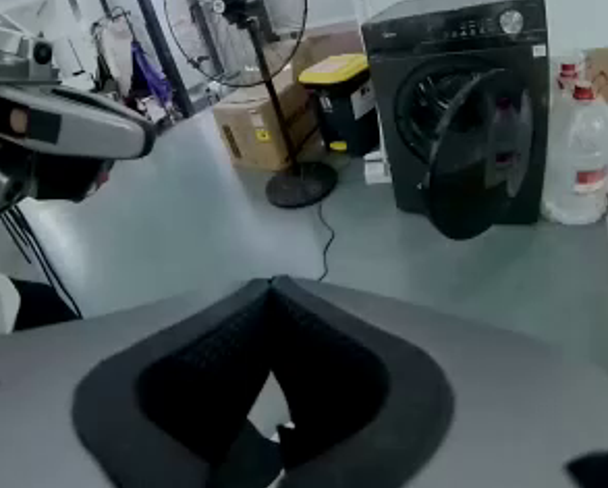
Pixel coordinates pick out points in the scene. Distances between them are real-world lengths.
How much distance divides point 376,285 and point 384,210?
0.400 metres

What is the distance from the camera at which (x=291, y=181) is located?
1.758 meters

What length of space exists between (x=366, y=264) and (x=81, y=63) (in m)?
4.779

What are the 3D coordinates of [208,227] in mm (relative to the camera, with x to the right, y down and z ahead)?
(-517, -75, 1696)

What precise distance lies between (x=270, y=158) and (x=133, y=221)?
100.6 centimetres

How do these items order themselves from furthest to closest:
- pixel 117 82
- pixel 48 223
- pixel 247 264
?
1. pixel 117 82
2. pixel 48 223
3. pixel 247 264

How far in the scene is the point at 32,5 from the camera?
2724mm

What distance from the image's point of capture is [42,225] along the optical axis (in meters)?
2.212

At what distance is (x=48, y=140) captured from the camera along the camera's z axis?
145 millimetres

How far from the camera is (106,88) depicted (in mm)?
2902

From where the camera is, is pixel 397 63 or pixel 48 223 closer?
pixel 397 63

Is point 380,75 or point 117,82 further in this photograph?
point 117,82

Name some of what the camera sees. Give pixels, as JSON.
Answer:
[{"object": "machine", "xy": [461, 96]}]

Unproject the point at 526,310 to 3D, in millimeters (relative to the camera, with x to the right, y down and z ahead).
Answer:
(700, 252, 961)

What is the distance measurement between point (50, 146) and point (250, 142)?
181.3cm

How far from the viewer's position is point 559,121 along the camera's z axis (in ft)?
2.873

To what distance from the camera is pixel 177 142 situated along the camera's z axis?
2733 mm

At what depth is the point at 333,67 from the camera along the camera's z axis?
1.546 m
